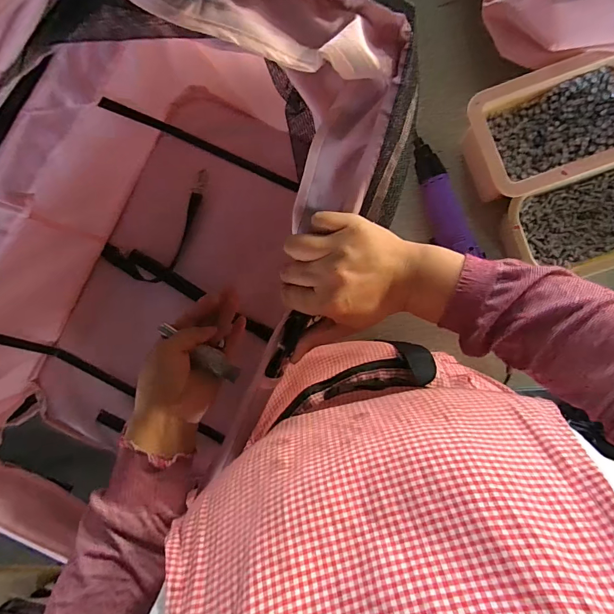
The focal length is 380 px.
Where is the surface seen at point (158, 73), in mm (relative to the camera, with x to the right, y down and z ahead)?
(-200, -314, 506)

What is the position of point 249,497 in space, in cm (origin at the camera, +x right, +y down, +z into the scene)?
(-3.5, 11.6, 23.2)

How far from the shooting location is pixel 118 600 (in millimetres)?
294

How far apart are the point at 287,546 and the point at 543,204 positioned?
519 mm

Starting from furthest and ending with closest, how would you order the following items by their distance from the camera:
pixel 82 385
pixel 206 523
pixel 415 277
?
1. pixel 82 385
2. pixel 415 277
3. pixel 206 523

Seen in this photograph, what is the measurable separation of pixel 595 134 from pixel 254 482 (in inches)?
22.19

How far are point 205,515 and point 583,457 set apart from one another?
21.8 centimetres

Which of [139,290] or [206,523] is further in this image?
[139,290]

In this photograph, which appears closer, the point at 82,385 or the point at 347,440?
the point at 347,440

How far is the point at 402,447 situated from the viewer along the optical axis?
21.5 cm

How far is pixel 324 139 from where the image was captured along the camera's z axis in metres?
0.312

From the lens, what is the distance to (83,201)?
19.76 inches

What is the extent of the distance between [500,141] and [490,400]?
40.2 centimetres

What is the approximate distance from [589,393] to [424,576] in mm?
185

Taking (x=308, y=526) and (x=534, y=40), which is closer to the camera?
(x=308, y=526)

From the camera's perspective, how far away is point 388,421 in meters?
0.243

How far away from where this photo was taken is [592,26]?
0.438 meters

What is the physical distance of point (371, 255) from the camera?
0.302m

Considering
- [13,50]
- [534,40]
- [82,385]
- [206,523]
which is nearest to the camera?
[206,523]

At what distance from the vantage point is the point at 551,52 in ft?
1.528

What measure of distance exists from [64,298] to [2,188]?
216 mm

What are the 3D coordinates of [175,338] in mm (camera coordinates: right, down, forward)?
(-130, 31, 377)

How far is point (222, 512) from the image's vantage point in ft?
0.770
